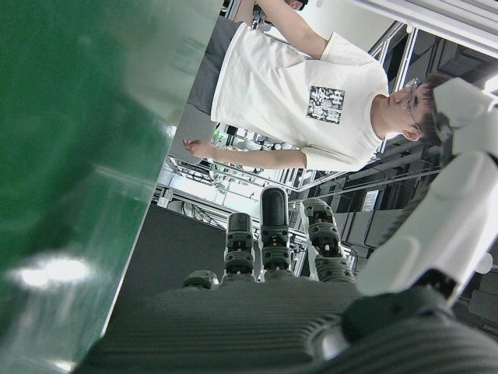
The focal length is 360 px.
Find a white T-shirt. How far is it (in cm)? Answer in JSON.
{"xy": [310, 104], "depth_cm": 110.7}
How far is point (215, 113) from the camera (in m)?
1.15
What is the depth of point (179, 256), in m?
0.56
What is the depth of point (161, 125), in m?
0.21
